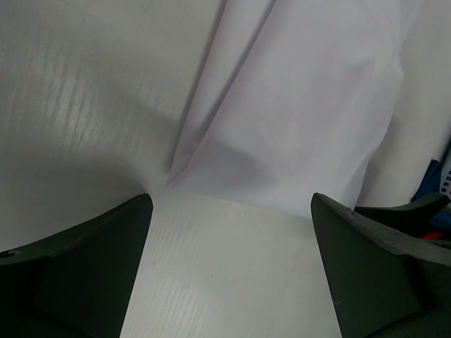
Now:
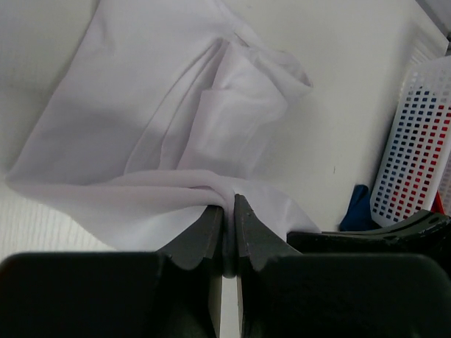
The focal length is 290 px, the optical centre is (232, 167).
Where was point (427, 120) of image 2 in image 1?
out of view
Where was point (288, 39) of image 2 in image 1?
out of view
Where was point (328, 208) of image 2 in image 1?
[413, 175]
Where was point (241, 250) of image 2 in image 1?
on the gripper
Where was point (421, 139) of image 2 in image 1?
out of view
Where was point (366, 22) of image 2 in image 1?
out of view
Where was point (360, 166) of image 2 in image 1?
[441, 139]
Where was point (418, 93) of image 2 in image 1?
out of view
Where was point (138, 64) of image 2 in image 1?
out of view
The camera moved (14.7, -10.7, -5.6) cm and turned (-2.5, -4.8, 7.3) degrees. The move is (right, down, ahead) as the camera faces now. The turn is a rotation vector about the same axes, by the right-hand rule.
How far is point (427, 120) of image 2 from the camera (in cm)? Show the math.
Match in image 1: out of view, so can't triangulate
Depth by eye ~ 45.4 cm
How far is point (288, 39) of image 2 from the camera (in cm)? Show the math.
Match in image 1: out of view, so can't triangulate
Depth by eye ~ 31.4 cm
